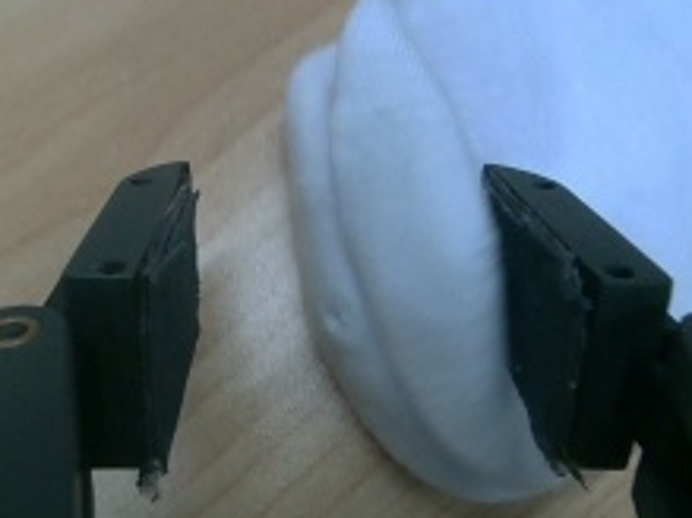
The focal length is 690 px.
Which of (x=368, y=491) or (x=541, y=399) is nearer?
(x=541, y=399)

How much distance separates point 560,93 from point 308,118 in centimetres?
4.7

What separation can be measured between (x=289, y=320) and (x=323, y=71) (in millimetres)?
44

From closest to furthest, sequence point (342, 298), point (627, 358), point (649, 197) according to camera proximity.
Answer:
1. point (627, 358)
2. point (342, 298)
3. point (649, 197)

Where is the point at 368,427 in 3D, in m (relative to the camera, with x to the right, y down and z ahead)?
(0.003, 0.027, 0.112)

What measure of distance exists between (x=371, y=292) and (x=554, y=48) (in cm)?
6.5

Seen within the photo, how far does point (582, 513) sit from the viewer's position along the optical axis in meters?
0.112

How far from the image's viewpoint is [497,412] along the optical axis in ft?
0.310

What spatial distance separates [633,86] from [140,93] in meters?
0.096

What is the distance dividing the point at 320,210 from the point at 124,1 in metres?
0.071

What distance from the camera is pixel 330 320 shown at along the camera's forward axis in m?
0.101

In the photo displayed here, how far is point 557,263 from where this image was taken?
0.272 feet

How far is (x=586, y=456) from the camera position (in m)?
0.083

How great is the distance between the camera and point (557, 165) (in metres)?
0.119

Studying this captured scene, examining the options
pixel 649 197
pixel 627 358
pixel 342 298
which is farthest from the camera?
pixel 649 197

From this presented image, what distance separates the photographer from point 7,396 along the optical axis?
0.062 m

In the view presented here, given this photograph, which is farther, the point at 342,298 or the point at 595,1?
the point at 595,1

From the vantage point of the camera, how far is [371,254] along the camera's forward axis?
98 millimetres

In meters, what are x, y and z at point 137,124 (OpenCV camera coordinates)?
(-0.040, -0.026, 0.128)

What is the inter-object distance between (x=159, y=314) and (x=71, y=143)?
0.063 m

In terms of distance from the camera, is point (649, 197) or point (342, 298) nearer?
point (342, 298)

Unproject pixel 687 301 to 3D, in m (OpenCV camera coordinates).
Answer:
(0.057, 0.007, 0.120)

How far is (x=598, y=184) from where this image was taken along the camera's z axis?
4.63 inches
